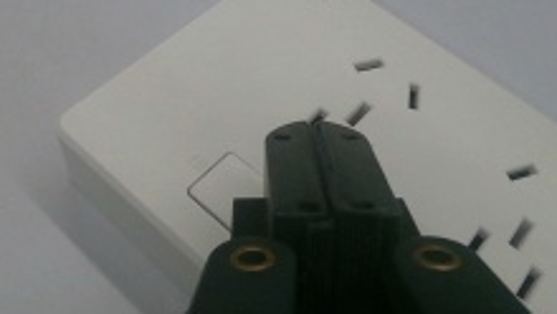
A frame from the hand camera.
**Question:** Point to a white power strip.
**Answer:** (424,145)

**Question:** what is distance between the spot at (522,69) and the spot at (482,173)
Round it. Write numbers in words.
**Answer:** Seven centimetres

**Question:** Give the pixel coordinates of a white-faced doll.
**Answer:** Not in frame

